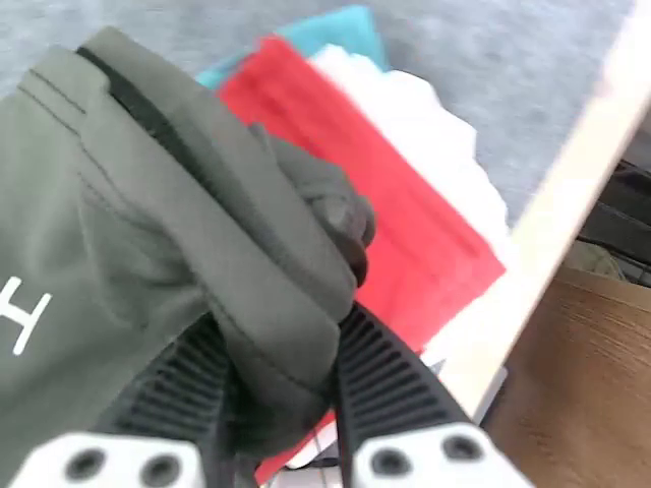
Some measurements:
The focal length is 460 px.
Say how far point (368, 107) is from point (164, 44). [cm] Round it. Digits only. 11
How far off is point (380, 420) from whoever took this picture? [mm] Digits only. 86
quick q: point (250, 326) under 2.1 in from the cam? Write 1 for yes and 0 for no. 0
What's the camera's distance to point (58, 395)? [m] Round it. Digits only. 0.15
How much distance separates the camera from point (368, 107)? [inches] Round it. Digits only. 9
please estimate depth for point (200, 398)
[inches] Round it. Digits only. 4
